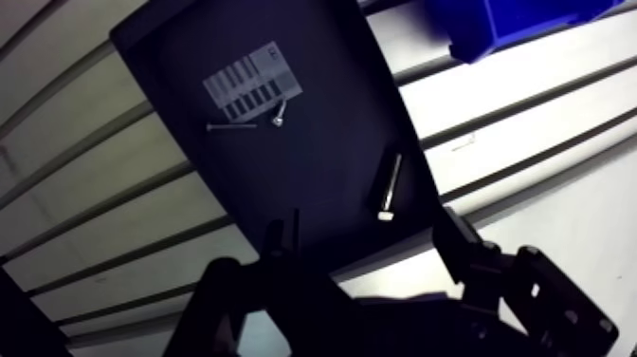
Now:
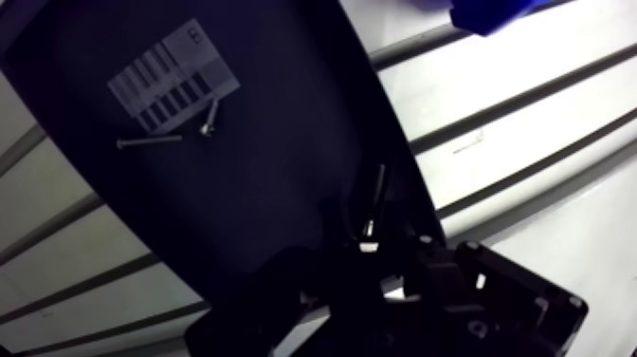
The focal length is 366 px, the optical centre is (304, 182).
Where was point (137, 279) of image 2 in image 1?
[197, 244]
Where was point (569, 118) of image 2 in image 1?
[545, 127]
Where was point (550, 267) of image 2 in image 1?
hidden
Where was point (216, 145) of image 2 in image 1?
[281, 134]
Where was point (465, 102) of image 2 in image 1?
[461, 112]
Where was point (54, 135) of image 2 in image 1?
[163, 114]
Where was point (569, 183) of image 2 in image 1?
[548, 181]
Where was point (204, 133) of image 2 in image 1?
[275, 123]
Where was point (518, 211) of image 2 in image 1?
[505, 201]
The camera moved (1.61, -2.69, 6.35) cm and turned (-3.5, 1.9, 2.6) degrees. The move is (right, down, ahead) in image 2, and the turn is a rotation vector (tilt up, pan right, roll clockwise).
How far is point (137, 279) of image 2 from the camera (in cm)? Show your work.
Same point in image 1: (197, 244)
Lens distortion: too large to triangulate
Estimated depth ≈ 21.3 cm
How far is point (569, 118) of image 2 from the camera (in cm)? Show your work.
Same point in image 1: (545, 127)
Lens distortion: too large to triangulate
Estimated depth ≈ 17.8 cm
